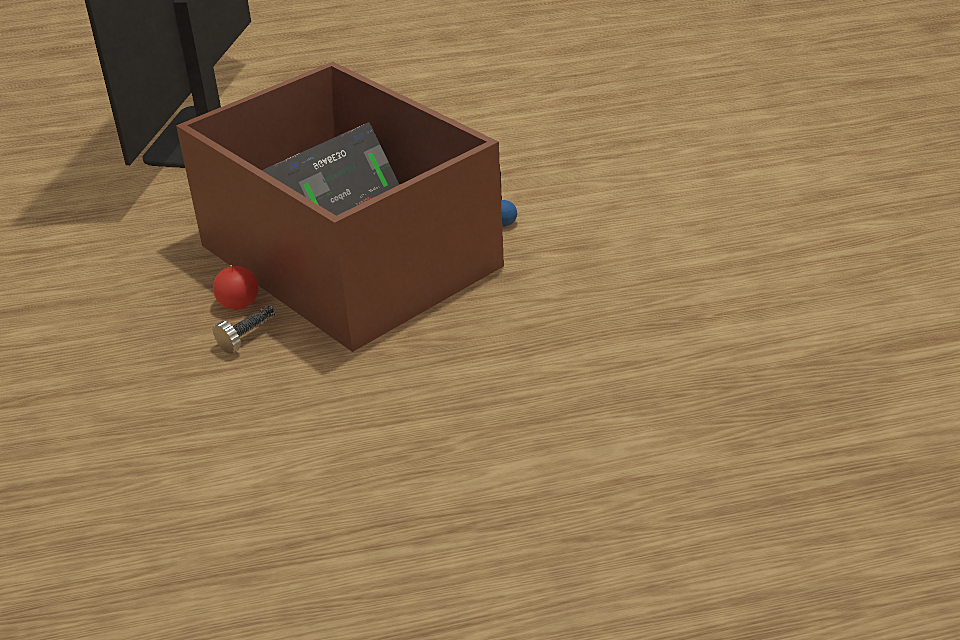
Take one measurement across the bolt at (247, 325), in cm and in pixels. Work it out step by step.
Physical size ≈ 9.7 cm
Endpoints: (217, 341), (275, 312)
Size in the image = √((275 − 217)² + (341 − 312)²) = 65 px
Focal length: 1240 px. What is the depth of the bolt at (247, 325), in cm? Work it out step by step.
Distance = focal length × physical size / size in the image = 1240 × 9.7 / 65 = 185.0 cm
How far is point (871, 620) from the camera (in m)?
1.362
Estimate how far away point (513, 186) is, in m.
2.132
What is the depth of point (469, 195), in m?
1.815
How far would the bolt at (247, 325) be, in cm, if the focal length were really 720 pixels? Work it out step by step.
Distance = focal length × physical size / size in the image = 720 × 9.7 / 65 = 107.4 cm
